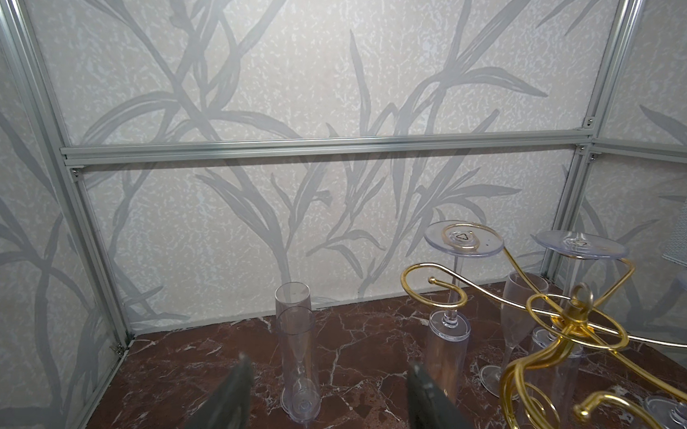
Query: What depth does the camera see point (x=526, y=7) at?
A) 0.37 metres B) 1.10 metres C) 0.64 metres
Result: C
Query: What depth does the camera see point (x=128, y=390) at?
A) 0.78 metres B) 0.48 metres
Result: B
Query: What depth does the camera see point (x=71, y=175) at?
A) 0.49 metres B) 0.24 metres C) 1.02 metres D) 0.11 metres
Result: A
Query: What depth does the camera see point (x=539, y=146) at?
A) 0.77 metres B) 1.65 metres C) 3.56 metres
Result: A
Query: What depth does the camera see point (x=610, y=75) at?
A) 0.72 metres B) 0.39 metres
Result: A
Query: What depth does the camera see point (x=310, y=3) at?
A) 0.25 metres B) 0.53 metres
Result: B
